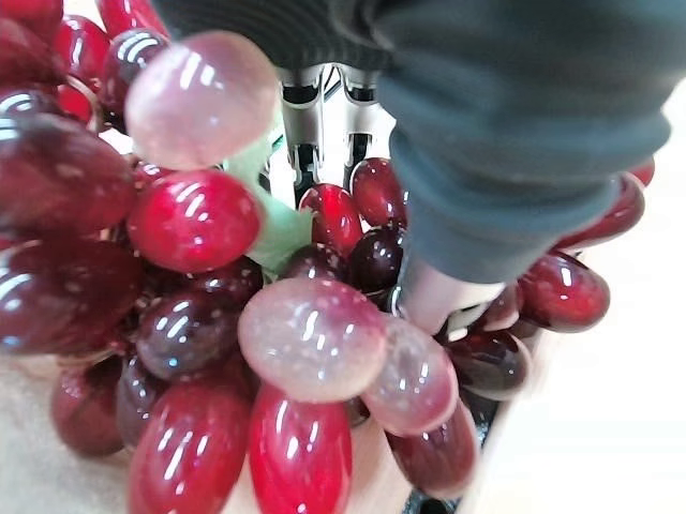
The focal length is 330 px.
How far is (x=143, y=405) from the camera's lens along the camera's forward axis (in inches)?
3.19

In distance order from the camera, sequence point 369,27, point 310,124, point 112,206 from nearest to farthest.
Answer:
1. point 369,27
2. point 112,206
3. point 310,124

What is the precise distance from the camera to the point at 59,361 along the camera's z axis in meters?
0.089

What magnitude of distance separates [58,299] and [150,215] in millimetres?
25

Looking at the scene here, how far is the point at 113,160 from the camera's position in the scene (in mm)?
76

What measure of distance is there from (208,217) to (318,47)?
43 millimetres

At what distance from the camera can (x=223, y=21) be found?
64mm

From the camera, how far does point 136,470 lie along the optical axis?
7.5 centimetres

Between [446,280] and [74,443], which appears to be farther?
[74,443]

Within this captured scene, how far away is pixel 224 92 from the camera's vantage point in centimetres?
6.4

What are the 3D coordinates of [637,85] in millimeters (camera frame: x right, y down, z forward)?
(36, -24, 41)

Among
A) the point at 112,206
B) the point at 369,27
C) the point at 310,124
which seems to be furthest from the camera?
the point at 310,124

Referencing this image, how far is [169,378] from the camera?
7.9 centimetres

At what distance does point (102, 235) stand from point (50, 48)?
6.9cm

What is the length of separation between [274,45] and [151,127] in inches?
1.19

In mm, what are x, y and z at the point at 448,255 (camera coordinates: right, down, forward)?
(20, -4, 68)

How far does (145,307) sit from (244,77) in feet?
0.191

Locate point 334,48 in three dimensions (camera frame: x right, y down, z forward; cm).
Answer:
(-0.3, -4.7, 7.0)

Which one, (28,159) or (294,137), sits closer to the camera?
(28,159)

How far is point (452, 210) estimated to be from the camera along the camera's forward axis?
0.193 feet

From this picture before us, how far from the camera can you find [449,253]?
0.067 meters
